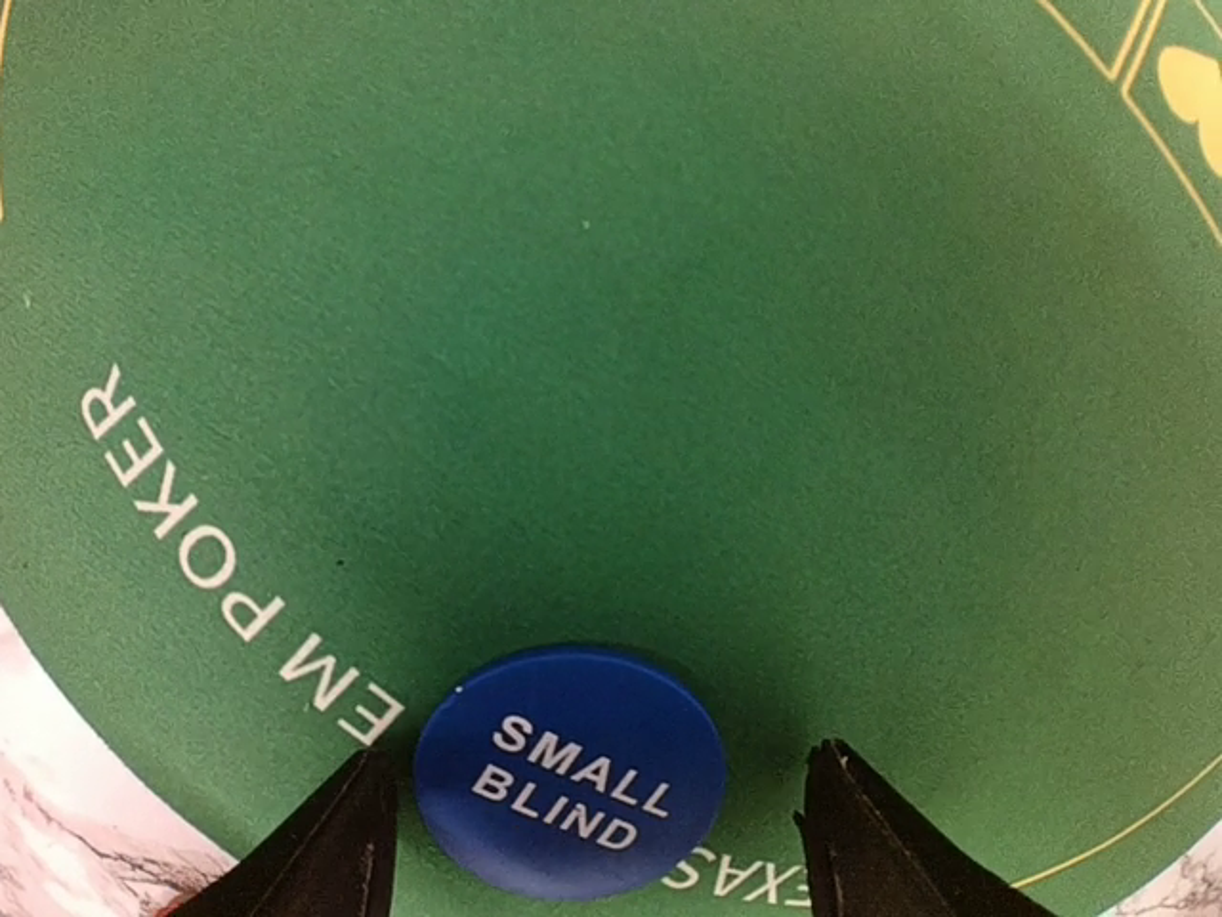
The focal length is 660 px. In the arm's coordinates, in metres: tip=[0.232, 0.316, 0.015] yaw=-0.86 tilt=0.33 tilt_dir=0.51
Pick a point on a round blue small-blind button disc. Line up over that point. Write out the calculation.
Round blue small-blind button disc: at (569, 768)
Going straight down, the gripper lands at: (602, 787)
Error right in the picture ~ -0.005 m
Error up in the picture ~ 0.006 m
Picture right, in the arm's axes = (cos(yaw), sin(yaw)) = (cos(-0.86), sin(-0.86)) = (0.652, -0.758)
Picture up, in the arm's axes = (-sin(yaw), cos(yaw)) = (0.758, 0.652)
Move = error right * picture right + error up * picture up = -0.005 * (0.652, -0.758) + 0.006 * (0.758, 0.652) = (0.001, 0.008) m
New position = tip + move = (0.232, 0.316) + (0.001, 0.008) = (0.233, 0.324) m
Distance to move = sqrt(0.001**2 + 0.008**2) = 0.008 m
Lined up before the move (within 0.02 m)? 0.008 < 0.02, so yes
